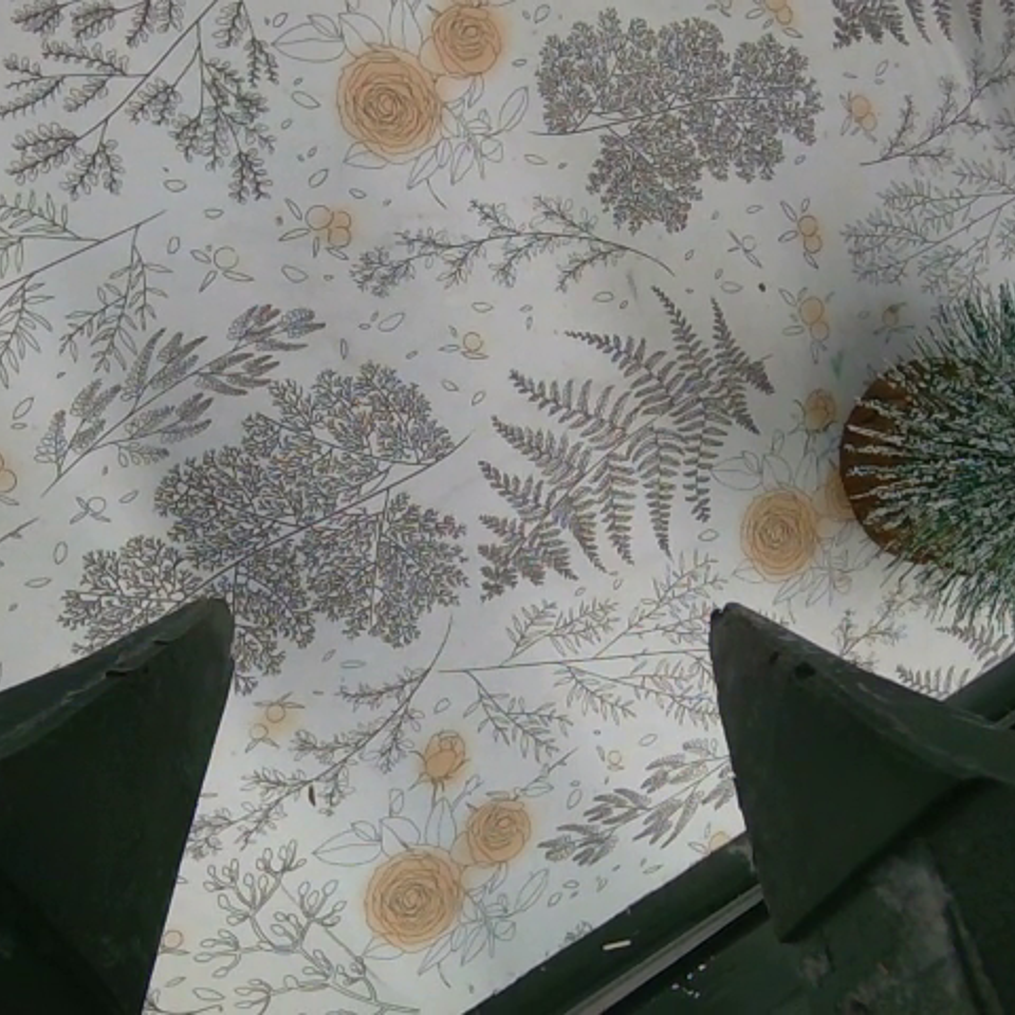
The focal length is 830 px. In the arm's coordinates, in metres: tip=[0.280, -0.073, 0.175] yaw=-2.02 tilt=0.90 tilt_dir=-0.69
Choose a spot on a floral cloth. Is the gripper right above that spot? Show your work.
Floral cloth: at (443, 333)
Where the gripper would land: (346, 564)
Gap right in the image ~ 0.035 m
Gap up in the image ~ 0.088 m
Image right, in the arm's axes = (cos(yaw), sin(yaw)) = (cos(-2.02), sin(-2.02)) = (-0.434, -0.901)
Image up, in the arm's axes = (-sin(yaw), cos(yaw)) = (0.901, -0.434)
Move = gap right * image right + gap up * image up = 0.035 * (-0.434, -0.901) + 0.088 * (0.901, -0.434) = (0.064, -0.070) m
Target = tip + move = (0.280, -0.073) + (0.064, -0.070) = (0.344, -0.143) m
Length of the move = sqrt(0.064**2 + (-0.070)**2) = 0.095 m
Lined up (within 0.02 m)? 0.095 >= 0.02, so no
